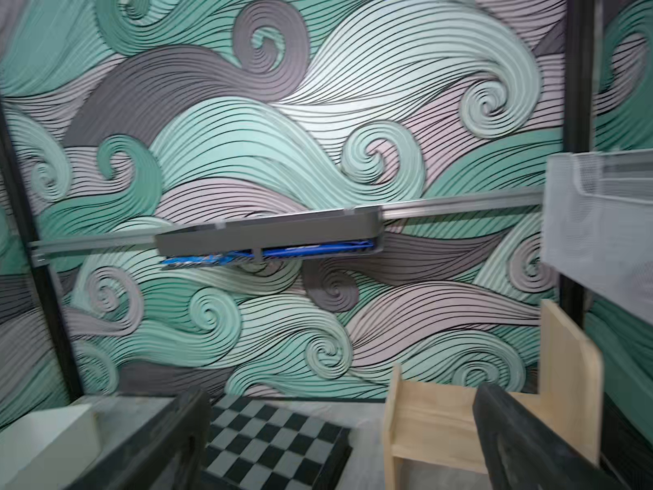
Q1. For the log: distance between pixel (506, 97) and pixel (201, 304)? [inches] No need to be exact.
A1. 29 in

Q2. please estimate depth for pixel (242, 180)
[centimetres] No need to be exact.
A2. 59 cm

